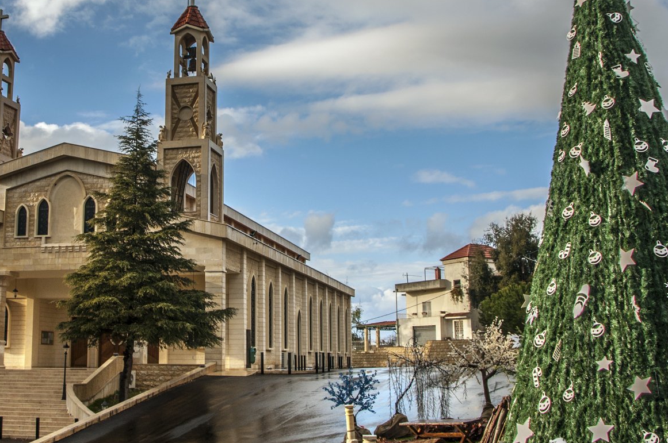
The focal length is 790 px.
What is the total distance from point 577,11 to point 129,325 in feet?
68.7

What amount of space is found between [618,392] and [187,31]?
3466 cm

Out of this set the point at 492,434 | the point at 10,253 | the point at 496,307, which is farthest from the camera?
the point at 496,307

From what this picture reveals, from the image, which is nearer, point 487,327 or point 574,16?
point 574,16

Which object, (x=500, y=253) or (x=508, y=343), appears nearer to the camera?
(x=508, y=343)

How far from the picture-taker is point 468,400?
920 inches

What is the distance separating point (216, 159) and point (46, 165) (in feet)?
27.4

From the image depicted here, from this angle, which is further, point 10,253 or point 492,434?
point 10,253

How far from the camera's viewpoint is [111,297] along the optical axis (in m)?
26.6

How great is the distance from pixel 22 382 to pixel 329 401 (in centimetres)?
1417

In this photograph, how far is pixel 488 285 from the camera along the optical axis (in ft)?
184

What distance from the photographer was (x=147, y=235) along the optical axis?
1117 inches

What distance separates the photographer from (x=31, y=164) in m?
37.0

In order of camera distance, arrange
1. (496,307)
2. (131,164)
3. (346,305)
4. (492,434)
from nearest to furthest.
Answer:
(492,434)
(131,164)
(496,307)
(346,305)

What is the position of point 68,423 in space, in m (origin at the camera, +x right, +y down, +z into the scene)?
(-8.64, 6.57, 25.41)

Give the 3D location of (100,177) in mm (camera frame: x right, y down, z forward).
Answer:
(-11141, -2069, 36896)

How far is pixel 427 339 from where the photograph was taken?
65448 millimetres

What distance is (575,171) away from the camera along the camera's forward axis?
9.16 m

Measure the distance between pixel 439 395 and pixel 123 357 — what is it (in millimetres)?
12596

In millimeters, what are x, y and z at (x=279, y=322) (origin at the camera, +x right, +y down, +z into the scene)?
(-3003, 5492, 43568)

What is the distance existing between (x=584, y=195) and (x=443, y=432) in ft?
24.6

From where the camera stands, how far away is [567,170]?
926 centimetres

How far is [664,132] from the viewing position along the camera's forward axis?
29.9 ft
